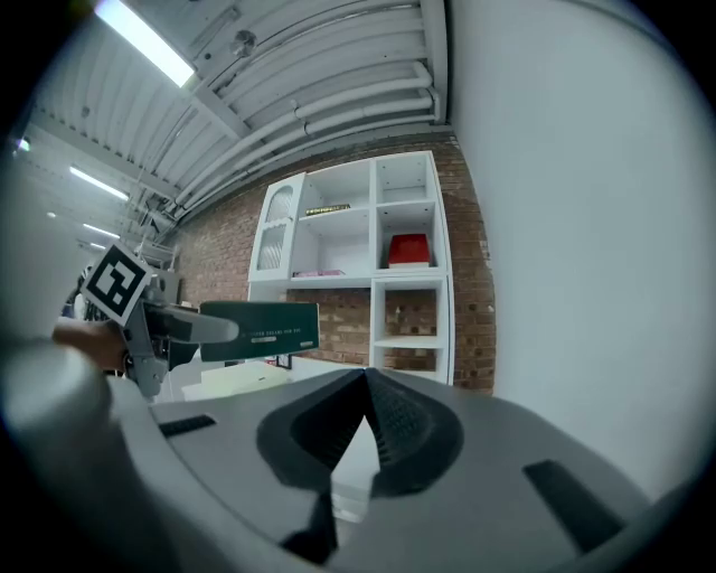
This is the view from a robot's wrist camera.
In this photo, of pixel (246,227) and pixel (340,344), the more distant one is pixel (246,227).
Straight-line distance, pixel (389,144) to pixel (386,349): 60.7 in.
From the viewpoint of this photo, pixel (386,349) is 34.7 in away.
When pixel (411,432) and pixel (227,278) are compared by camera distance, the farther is pixel (227,278).
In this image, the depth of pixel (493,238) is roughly 30.0 in.
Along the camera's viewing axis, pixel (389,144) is 45.4 in out.
